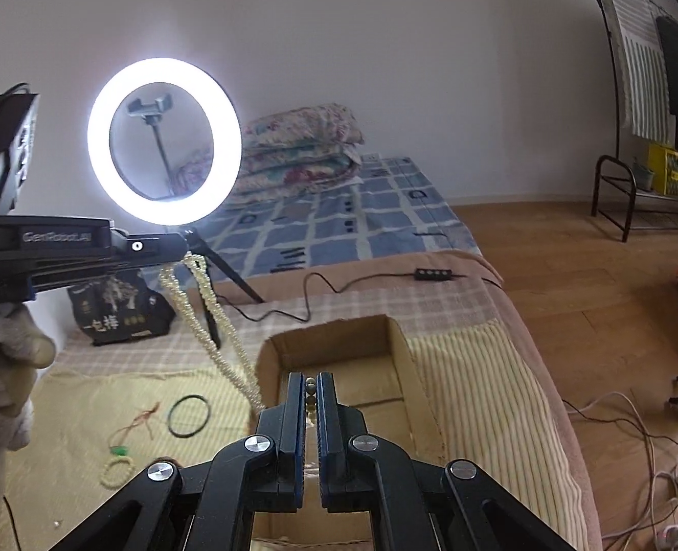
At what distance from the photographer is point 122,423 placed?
0.358m

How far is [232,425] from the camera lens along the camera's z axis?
1.144 feet

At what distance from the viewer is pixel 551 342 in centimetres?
75.7

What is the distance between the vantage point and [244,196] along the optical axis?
3.862 feet

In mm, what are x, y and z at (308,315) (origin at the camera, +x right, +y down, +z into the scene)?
(-51, 66, 521)

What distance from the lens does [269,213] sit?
1.066 metres

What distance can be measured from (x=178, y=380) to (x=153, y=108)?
405 millimetres

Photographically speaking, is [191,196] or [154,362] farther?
[154,362]

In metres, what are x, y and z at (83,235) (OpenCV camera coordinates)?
(-0.104, -0.019, 0.097)

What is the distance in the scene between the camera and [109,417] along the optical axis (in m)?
0.367

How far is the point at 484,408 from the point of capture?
0.309 metres

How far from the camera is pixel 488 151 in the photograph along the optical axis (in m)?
1.482

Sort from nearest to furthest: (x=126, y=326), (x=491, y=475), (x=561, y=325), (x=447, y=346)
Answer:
(x=491, y=475) < (x=447, y=346) < (x=126, y=326) < (x=561, y=325)

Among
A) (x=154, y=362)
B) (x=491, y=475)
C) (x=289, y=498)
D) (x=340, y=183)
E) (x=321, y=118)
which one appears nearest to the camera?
(x=289, y=498)

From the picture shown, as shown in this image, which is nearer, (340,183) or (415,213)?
(415,213)

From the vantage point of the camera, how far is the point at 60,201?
586 millimetres

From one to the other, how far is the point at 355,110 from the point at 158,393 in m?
1.480

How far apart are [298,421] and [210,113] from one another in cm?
37.8

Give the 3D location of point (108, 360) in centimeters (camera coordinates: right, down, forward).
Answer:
(-46.2, 16.4, 49.2)

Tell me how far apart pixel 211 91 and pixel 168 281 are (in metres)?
0.268

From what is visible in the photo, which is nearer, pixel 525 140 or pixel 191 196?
pixel 191 196

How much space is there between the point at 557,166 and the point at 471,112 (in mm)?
634

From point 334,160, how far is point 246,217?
1.269 ft
